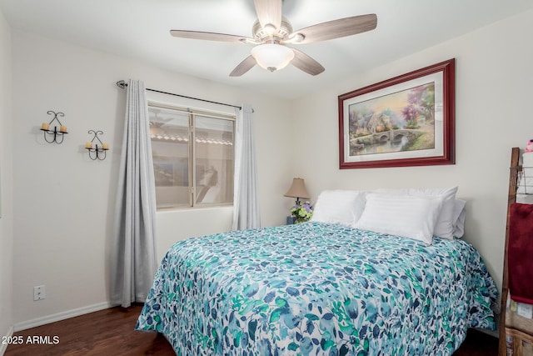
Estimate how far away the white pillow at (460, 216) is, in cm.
215.4
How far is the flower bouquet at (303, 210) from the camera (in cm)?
340.6
